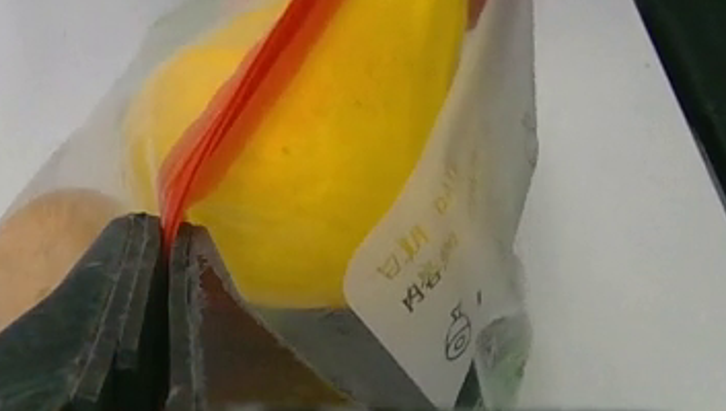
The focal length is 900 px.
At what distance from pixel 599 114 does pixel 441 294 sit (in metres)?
0.237

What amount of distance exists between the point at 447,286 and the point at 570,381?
0.181 m

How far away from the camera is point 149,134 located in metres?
0.162

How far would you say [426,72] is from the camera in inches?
6.88

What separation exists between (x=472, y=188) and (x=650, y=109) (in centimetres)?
23.4

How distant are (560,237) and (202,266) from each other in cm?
28.5

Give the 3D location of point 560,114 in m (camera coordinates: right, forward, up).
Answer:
(0.083, 0.406, 0.040)

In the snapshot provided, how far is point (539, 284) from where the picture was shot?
374 mm

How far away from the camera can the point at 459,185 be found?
0.631 ft

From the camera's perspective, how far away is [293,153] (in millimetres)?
161

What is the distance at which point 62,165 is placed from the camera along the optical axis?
391mm

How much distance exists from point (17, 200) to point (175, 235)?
0.287 m

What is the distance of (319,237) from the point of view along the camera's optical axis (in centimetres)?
16.4

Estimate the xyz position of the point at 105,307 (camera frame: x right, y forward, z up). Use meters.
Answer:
(-0.029, 0.098, -0.012)

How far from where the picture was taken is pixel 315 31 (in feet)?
0.544

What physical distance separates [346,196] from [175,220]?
3.8 centimetres

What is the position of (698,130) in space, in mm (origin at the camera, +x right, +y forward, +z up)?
(139, 409, 33)

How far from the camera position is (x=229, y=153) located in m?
0.155
